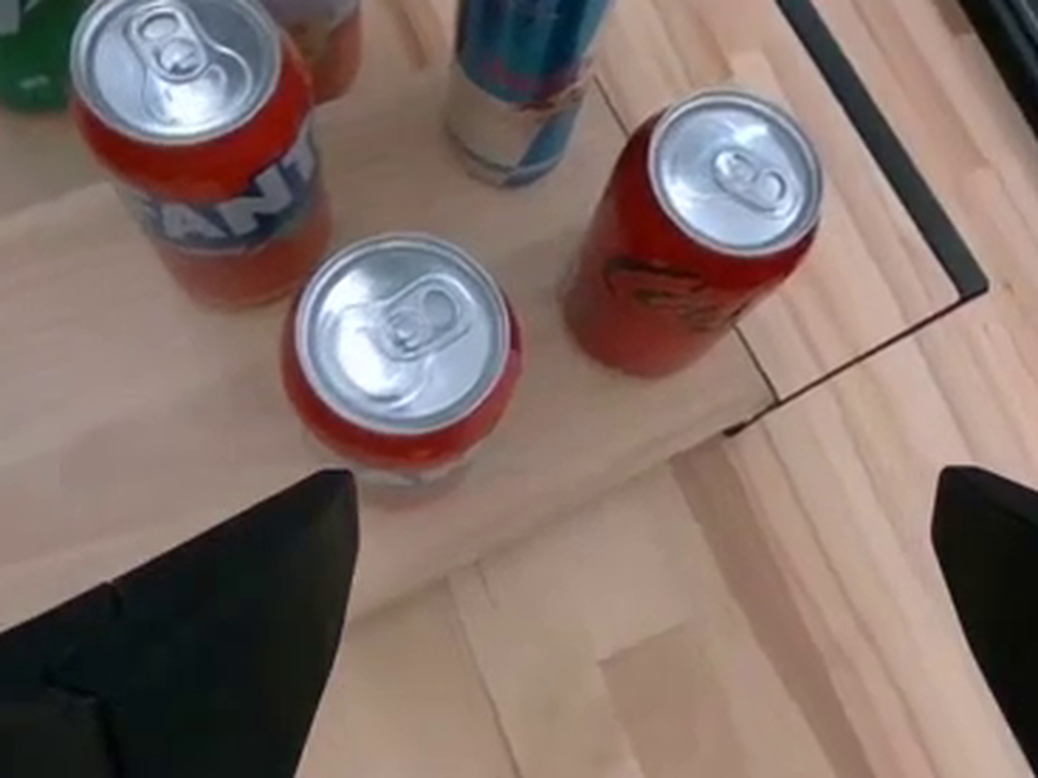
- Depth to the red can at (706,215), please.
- 265 mm.
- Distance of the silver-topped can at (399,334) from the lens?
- 238 mm.
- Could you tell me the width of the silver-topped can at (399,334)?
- 60 mm.
